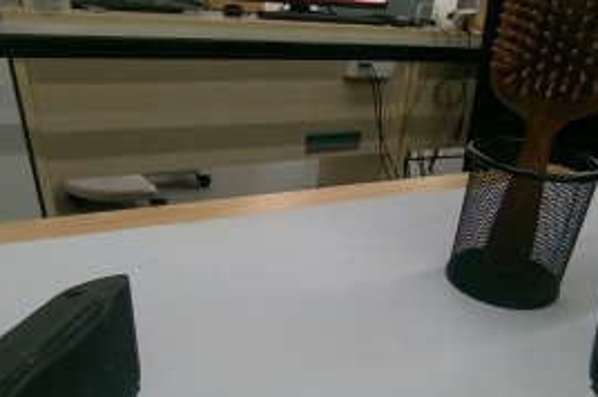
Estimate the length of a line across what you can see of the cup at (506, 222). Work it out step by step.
Real span ≈ 7.5 cm
Edge pixels: (460, 214), (576, 234)
Span in pixels = √((576 - 460)² + (234 - 214)²) = 118 px
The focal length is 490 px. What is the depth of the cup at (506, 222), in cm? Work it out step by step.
Depth = focal length × real span / span in pixels = 490 × 7.5 / 118 = 31.1 cm
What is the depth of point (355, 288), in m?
0.347
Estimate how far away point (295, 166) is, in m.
2.594
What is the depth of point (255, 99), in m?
1.467
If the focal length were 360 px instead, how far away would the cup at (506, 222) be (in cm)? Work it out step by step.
Depth = focal length × real span / span in pixels = 360 × 7.5 / 118 = 22.9 cm
